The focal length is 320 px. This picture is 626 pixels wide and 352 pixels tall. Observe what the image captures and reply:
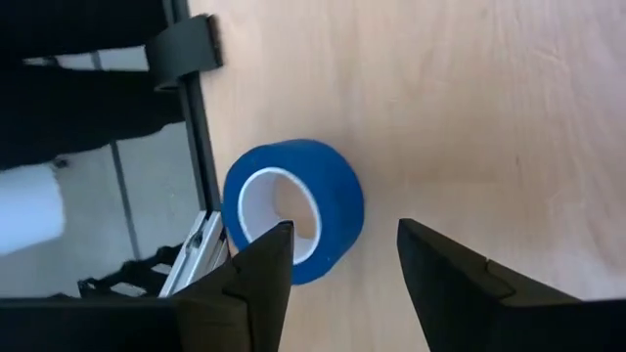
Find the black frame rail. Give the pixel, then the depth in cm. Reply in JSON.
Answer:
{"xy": [191, 147], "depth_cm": 19.0}

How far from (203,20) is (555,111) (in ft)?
0.498

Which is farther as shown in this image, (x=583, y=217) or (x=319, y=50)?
(x=319, y=50)

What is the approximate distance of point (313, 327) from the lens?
0.171 metres

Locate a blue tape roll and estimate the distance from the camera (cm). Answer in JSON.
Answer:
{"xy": [294, 209], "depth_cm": 15.9}

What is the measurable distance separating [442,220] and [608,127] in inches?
2.24

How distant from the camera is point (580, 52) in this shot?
0.297 feet

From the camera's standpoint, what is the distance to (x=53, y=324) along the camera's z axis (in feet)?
0.115

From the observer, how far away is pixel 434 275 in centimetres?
7.9

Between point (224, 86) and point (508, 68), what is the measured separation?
12.7 centimetres

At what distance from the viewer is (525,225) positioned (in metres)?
0.108

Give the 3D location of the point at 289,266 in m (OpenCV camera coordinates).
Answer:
(-0.007, 0.026, 0.093)

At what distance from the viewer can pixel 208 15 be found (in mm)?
159

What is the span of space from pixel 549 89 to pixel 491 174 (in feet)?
0.102

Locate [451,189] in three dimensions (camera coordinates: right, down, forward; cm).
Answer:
(5.1, 0.4, 11.8)

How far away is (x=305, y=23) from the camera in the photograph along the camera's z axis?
0.437 feet

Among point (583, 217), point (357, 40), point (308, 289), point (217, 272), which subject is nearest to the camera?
point (217, 272)

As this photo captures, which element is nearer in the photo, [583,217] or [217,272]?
[217,272]

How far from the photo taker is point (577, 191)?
3.87 inches
